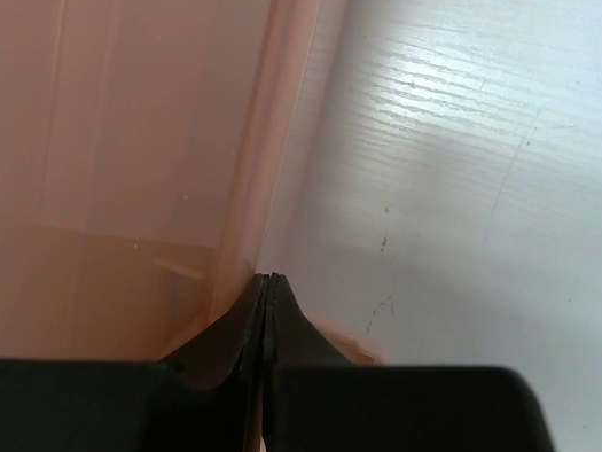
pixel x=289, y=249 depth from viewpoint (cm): 25.0
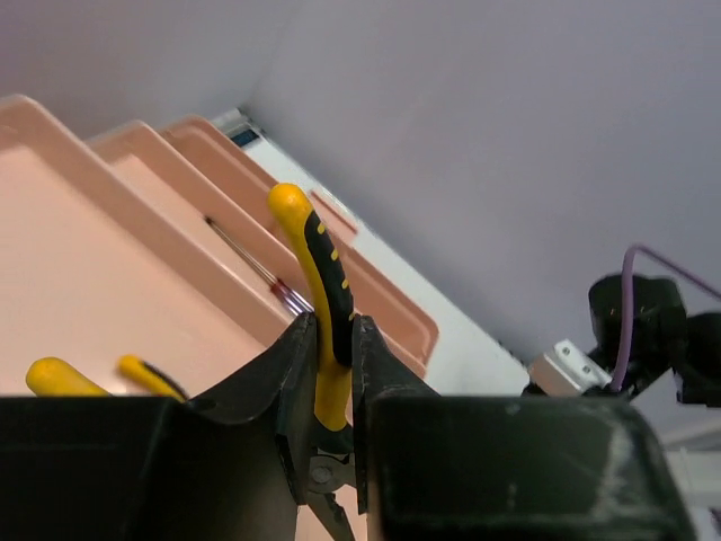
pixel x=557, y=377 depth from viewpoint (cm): 35.0
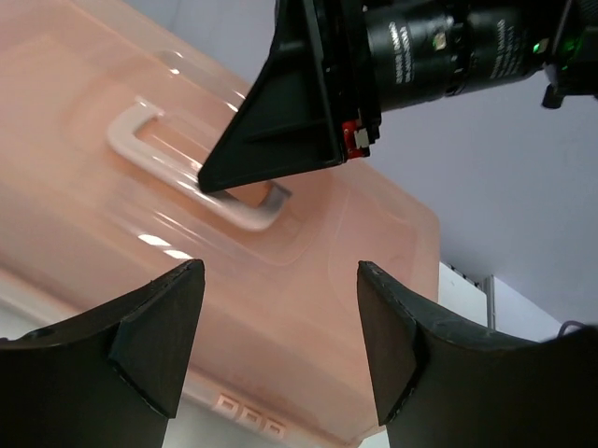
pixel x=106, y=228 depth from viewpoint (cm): 19.8
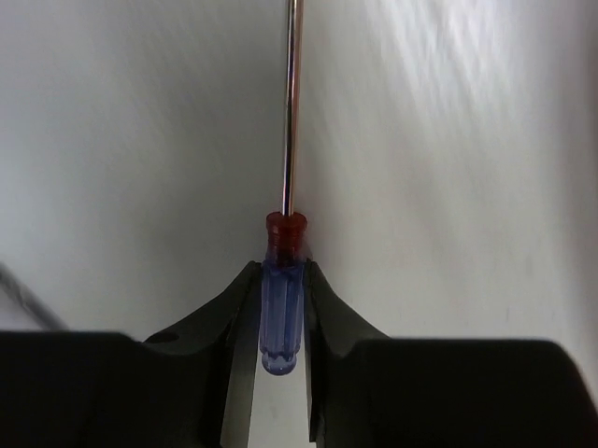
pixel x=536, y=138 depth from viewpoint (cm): 11.9
